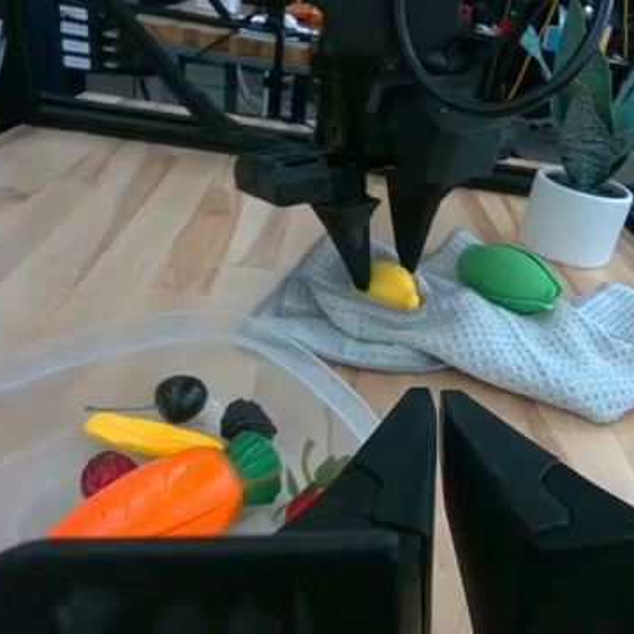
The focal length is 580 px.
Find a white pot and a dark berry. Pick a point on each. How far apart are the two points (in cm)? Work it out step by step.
White pot: at (571, 219), depth ≈ 55.7 cm
Dark berry: at (243, 416), depth ≈ 26.2 cm
Difference in the image plane ≈ 27.8 cm
Depth difference = 55.7 − 26.2 = 29.5 cm
Distance = √(difference in the image plane² + depth difference²) = √(27.8² + 29.5²) = 40.5 cm
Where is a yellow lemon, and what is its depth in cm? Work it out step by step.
Pixel: (391, 289)
Opposite edges: (373, 279), (416, 289)
Size in pixels = √((416 − 373)² + (289 − 279)²) = 44 px
Physical size ≈ 3.0 cm
Depth = focal length × physical size ÷ size in pixels = 580 × 3.0 ÷ 44 = 39.5 cm
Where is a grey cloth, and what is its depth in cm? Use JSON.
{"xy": [587, 358], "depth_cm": 39.0}
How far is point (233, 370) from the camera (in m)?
0.343
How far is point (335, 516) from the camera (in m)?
0.062
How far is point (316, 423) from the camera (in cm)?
31.8
